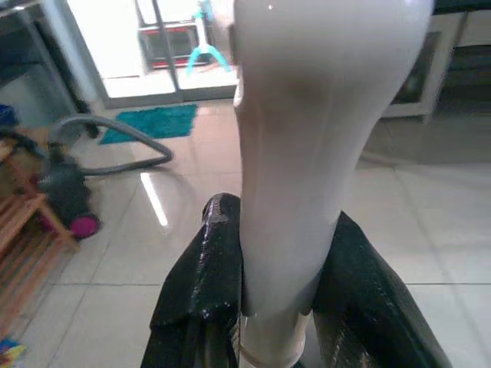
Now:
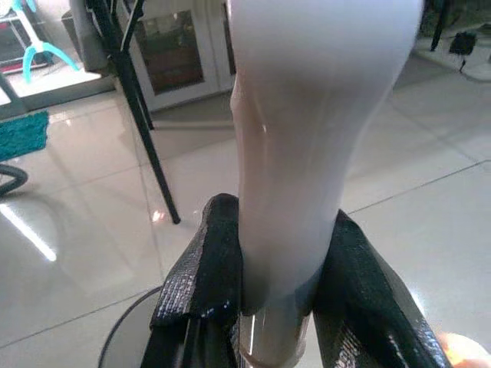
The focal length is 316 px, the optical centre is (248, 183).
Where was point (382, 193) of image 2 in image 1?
out of view
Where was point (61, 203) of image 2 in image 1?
[192, 186]
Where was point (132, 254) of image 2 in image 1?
hidden
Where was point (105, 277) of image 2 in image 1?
hidden
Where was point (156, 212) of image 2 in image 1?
hidden
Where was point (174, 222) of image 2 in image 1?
hidden
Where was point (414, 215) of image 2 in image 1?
out of view
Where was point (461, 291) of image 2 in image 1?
out of view
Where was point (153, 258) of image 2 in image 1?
hidden
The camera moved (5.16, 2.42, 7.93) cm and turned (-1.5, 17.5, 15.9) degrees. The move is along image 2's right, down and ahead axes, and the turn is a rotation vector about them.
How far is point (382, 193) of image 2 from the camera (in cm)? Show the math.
In image 1: out of view, so can't triangulate
Depth by eye ≈ 92.9 cm
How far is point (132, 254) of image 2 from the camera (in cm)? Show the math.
In image 1: hidden, so can't triangulate
Depth by eye ≈ 88.2 cm
